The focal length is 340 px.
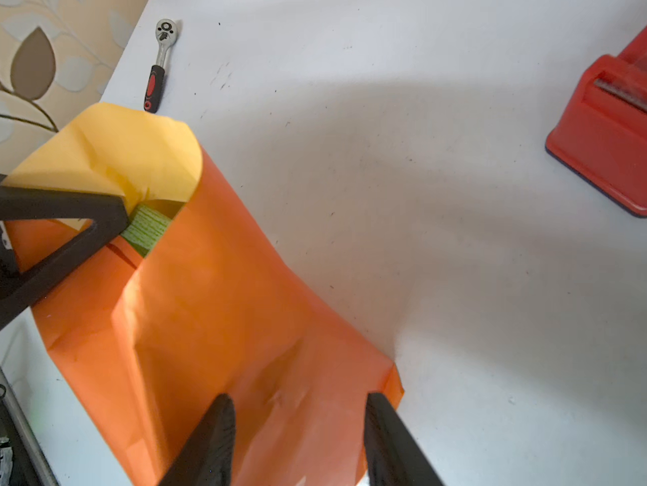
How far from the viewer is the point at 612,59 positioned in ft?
0.48

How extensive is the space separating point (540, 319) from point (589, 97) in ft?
0.35

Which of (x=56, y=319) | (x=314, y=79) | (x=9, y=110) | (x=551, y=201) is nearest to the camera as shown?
(x=56, y=319)

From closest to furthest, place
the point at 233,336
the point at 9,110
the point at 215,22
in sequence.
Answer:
the point at 233,336 → the point at 215,22 → the point at 9,110

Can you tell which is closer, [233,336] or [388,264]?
[233,336]

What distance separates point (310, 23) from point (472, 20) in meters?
0.16

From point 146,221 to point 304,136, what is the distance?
0.18 meters

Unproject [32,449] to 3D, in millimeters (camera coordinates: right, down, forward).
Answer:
(-324, 214, 366)

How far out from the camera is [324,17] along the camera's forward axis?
13.19 inches

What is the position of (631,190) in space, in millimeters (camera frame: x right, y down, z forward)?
(147, -24, 171)

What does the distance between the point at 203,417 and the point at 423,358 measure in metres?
0.16

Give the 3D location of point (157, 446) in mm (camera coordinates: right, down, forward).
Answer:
(-41, 46, 83)

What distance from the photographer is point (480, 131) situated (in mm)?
232

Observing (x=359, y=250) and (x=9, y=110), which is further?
(x=9, y=110)

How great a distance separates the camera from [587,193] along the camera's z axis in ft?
0.65

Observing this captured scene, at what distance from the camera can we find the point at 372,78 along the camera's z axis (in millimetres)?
286

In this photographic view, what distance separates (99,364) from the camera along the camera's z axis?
0.456 ft

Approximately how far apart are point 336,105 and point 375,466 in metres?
0.28

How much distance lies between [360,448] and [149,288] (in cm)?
6.2

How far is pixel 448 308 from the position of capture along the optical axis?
21.4 cm

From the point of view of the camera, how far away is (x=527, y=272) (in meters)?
0.20

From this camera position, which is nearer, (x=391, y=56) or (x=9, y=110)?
(x=391, y=56)

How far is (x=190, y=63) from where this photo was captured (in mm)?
435
